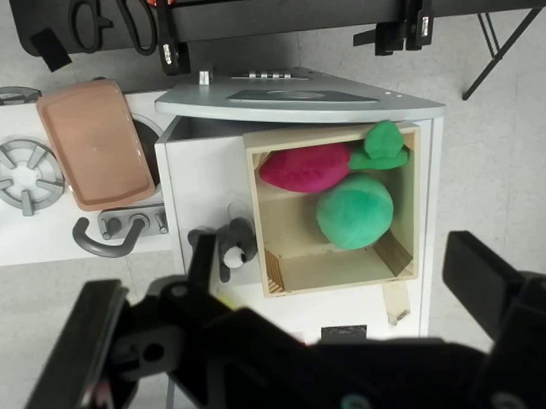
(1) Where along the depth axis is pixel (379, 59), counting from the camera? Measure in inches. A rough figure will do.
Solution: 45
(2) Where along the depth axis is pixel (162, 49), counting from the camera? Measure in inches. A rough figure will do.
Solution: 17
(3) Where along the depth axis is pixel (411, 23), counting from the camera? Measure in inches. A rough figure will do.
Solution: 17
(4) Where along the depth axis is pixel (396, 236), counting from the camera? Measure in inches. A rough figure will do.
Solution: 15
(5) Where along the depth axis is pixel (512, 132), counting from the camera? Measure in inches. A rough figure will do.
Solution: 50
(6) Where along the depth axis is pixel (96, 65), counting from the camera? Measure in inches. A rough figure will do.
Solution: 44
